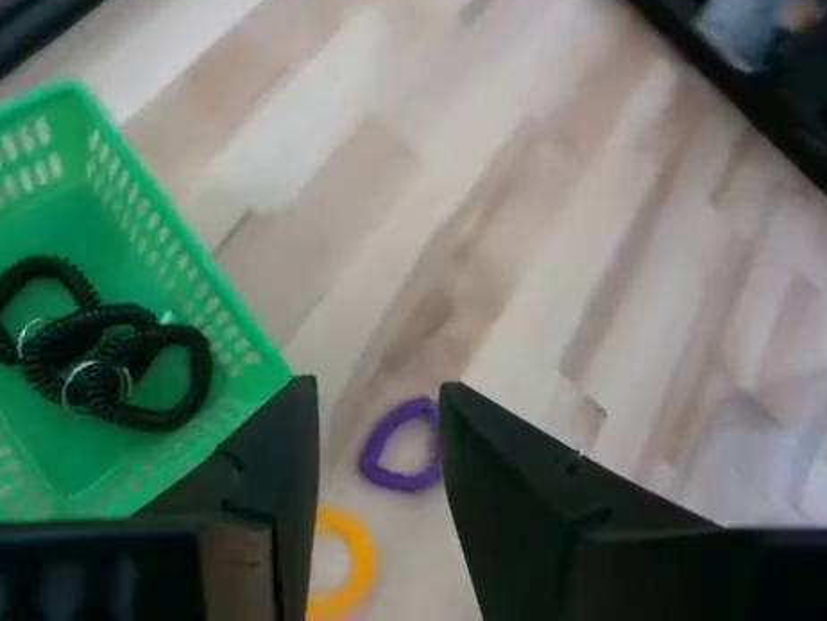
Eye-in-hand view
Question: The small green basket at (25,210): lateral and vertical shift needed to align the TCP?
Answer: 5.9 inches to the left, then 0.2 inches up

Question: Estimate the distance between the camera and the small green basket.
Answer: approx. 10.3 inches

